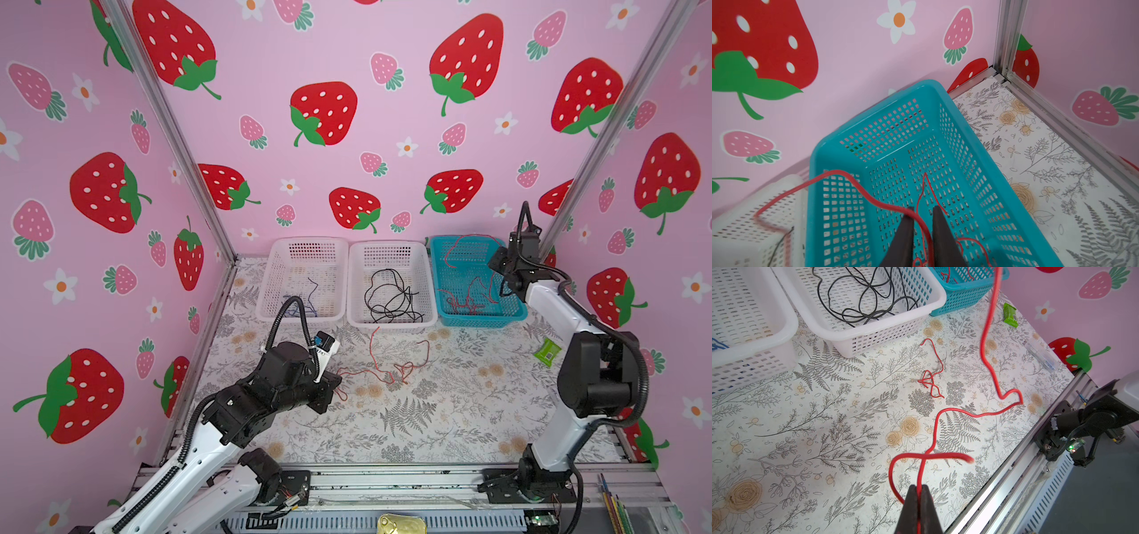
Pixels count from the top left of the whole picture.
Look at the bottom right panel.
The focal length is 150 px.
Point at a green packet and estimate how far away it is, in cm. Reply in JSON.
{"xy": [1010, 314], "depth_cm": 49.9}
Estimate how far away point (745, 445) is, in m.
0.23
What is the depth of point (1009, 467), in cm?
33.8
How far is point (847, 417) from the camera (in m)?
0.28
